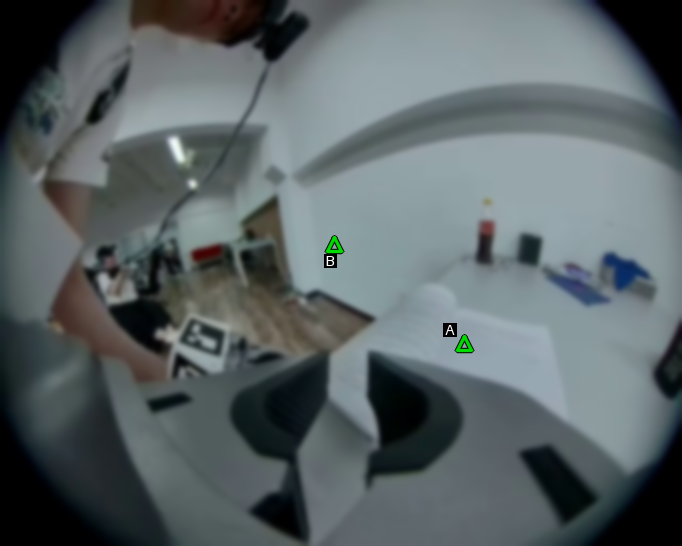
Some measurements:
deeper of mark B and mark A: Mark B.
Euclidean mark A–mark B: 1.51 meters.
